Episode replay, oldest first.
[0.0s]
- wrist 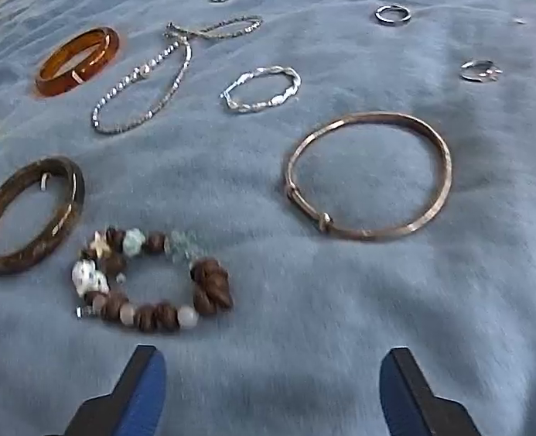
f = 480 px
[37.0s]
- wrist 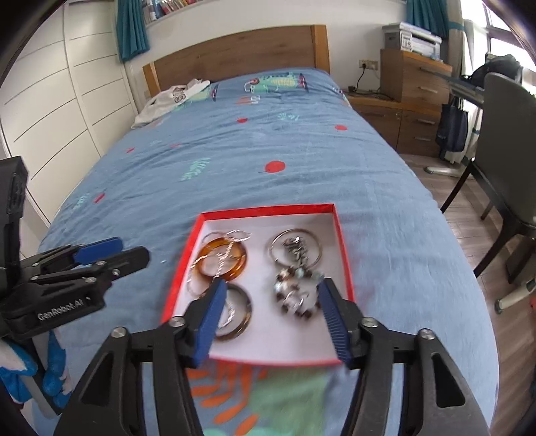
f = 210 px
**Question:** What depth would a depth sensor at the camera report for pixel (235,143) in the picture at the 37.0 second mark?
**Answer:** ~54.6 cm

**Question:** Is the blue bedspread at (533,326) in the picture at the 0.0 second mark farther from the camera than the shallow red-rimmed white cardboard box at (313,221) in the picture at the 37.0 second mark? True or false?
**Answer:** False

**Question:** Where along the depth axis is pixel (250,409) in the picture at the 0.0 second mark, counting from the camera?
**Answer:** ~14.0 cm

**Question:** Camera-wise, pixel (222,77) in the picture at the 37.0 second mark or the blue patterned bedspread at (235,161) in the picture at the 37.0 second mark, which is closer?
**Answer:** The blue patterned bedspread at (235,161) in the picture at the 37.0 second mark

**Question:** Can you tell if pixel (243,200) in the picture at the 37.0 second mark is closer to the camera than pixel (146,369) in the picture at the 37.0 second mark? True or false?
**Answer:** False

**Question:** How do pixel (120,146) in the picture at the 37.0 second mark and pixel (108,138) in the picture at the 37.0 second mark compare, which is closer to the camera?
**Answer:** Pixel (120,146) in the picture at the 37.0 second mark

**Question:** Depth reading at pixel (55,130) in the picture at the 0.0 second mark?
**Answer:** ~28.5 cm

